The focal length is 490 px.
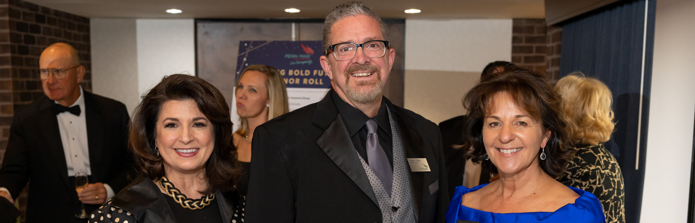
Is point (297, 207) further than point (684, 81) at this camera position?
No

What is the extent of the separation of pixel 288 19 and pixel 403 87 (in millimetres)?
1659

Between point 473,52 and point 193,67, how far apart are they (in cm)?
350

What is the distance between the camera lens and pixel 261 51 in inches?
230

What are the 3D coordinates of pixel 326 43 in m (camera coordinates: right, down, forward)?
(-0.08, -0.26, 1.83)

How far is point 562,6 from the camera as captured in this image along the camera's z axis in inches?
180

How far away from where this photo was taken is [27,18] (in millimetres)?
4633

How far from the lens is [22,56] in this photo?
4.56 metres

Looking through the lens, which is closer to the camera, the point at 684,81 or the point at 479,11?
the point at 684,81

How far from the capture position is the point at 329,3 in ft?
15.4

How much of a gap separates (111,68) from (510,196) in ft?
18.4

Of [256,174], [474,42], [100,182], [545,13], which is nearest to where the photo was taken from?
[256,174]

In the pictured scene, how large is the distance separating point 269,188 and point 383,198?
0.40 m

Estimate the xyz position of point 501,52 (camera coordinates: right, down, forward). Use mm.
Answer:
(1895, -723, 5988)

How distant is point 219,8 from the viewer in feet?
17.0

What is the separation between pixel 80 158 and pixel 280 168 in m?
2.34

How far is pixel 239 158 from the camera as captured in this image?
3324 millimetres

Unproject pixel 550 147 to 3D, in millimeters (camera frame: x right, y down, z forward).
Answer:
(764, 137, 1830)

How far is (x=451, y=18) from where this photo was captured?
5.89 meters

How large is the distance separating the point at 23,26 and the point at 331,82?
4.07 metres

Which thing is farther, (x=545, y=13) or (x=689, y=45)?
(x=545, y=13)

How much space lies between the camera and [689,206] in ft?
9.43

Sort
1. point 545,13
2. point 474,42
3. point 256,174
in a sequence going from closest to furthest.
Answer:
point 256,174, point 545,13, point 474,42
